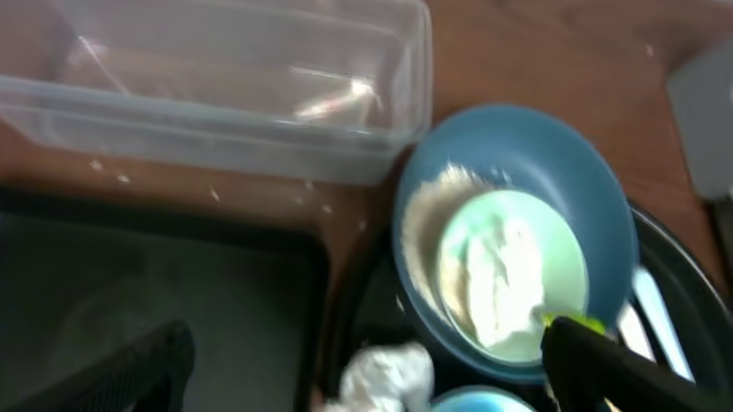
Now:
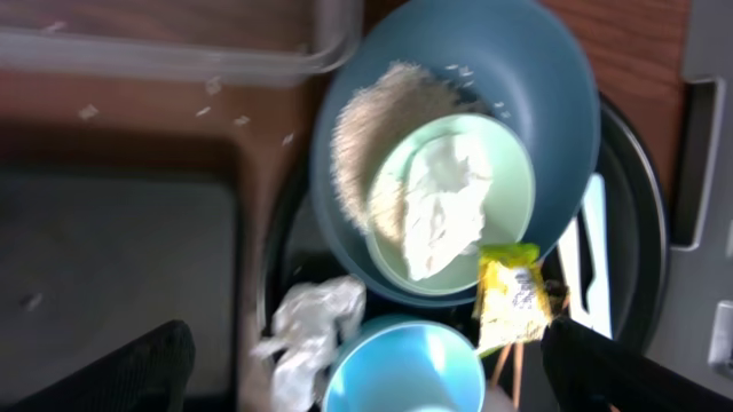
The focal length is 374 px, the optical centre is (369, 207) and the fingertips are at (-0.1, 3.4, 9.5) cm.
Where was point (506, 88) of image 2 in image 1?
[544, 189]
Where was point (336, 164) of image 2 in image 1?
[404, 237]
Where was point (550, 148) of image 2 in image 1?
[593, 240]
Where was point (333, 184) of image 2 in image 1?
[403, 254]
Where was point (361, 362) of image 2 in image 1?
out of view
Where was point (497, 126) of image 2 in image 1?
[542, 203]
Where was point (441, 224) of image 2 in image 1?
[503, 288]
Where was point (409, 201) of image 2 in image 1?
[470, 273]
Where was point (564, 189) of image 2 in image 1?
[612, 270]
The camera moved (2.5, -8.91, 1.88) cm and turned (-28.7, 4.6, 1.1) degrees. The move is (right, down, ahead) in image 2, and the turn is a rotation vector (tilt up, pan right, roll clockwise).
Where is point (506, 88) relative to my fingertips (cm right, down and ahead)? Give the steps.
Same point in image 1: (544, 189)
Lens distortion: small
Without the rotation = (544, 189) rotated by (28.7, -4.6, -1.1) degrees = (532, -21)
Disparity in y = -21 - 88 = -109 px
Pixels from centre = -21 - 207 = -228 px
Depth = (focal length * move down - pixels from centre * move ahead) / disparity = (374 * (-8.91) - (-228) * 1.88) / (-109) = (-3332.34 - (-428.64)) / (-109) = -2903.7 / (-109) = 26.6 cm
Right of the camera = (x - centre x) * depth / focal length = (506 - 369) * 26.6 / 374 = 9.7 cm
Down from the camera = (y - centre y) * depth / focal length = (88 - 207) * 26.6 / 374 = -8.5 cm
Offset = (right, down, depth) - fingertips = (9.7, -8.5, 26.6) - (-0.1, 3.4, 9.5) = (9.8, -11.9, 17.1) cm
Between the fingers? no
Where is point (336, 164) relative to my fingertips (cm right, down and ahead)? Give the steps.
Same point in image 1: (404, 237)
Lens distortion: small
Without the rotation = (404, 237) rotated by (28.7, -4.6, -1.1) degrees = (374, 39)
Disparity in y = 39 - 164 = -125 px
Pixels from centre = 39 - 207 = -168 px
Depth = (focal length * move down - pixels from centre * move ahead) / disparity = (374 * (-8.91) - (-168) * 1.88) / (-125) = (-3332.34 - (-315.84)) / (-125) = -3016.5 / (-125) = 24.1 cm
Right of the camera = (x - centre x) * depth / focal length = (336 - 369) * 24.1 / 374 = -2.1 cm
Down from the camera = (y - centre y) * depth / focal length = (164 - 207) * 24.1 / 374 = -2.8 cm
Offset = (right, down, depth) - fingertips = (-2.1, -2.8, 24.1) - (-0.1, 3.4, 9.5) = (-2.0, -6.2, 14.6) cm
Between the fingers? no
